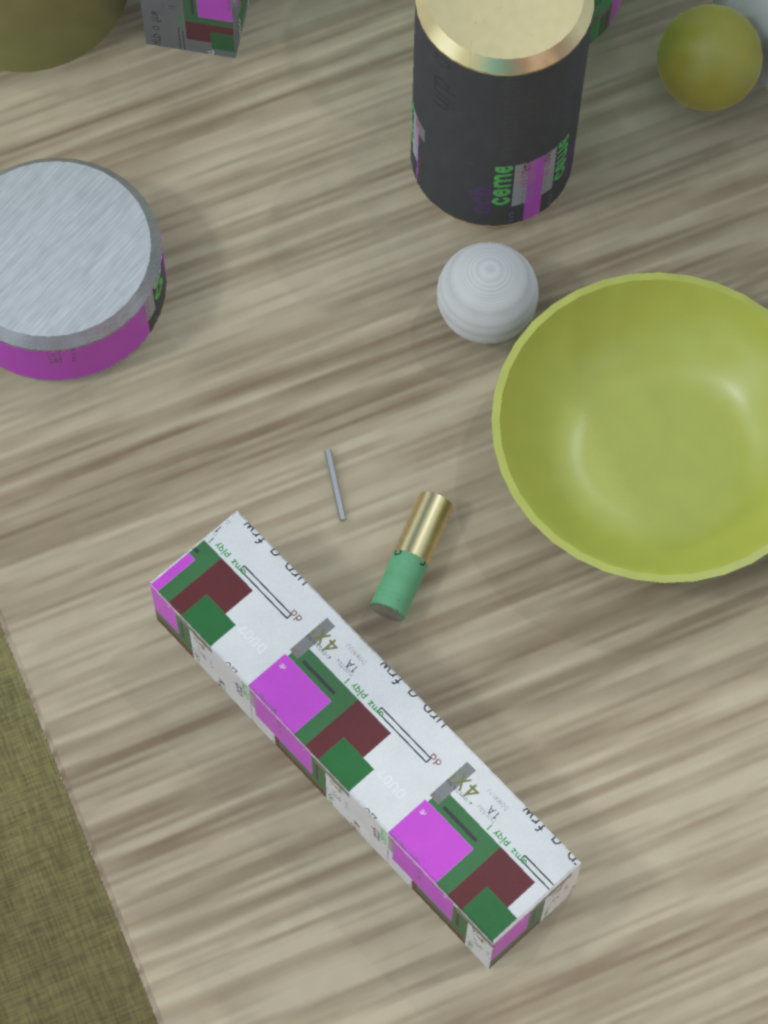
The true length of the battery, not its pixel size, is 52 mm.
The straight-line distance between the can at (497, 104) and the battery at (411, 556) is 172 mm.
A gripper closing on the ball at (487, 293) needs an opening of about 39 mm.
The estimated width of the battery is 14 mm.
